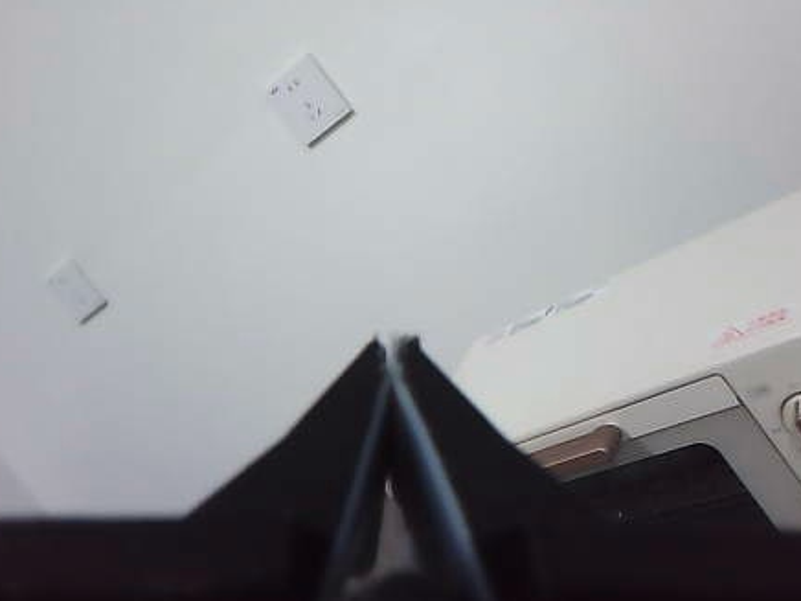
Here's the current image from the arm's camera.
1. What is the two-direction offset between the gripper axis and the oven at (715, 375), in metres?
0.188m right and 0.203m down
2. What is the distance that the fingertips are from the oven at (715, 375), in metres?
~0.411m
